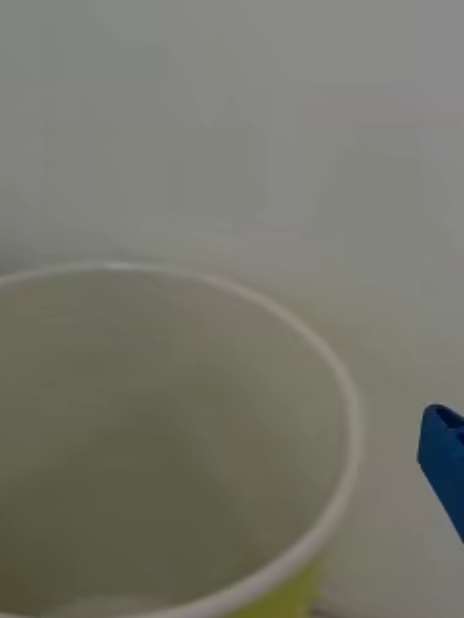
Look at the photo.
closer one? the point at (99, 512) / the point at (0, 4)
Checking the point at (99, 512) against the point at (0, 4), the one with less depth is the point at (0, 4).
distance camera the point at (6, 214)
Looking through the camera, the point at (6, 214) is about 16.4 inches away.
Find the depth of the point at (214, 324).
The point at (214, 324) has a depth from the camera of 15.1 inches.
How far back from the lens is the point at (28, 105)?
Looking through the camera, the point at (28, 105) is about 14.9 inches away.
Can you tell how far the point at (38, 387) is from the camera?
From the lens, the point at (38, 387) is about 15.6 inches away.
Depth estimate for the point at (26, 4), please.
The range from the camera to the point at (26, 4) is 13.8 inches.
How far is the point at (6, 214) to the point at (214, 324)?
The segment joining the point at (6, 214) and the point at (214, 324) has a length of 5.2 inches.
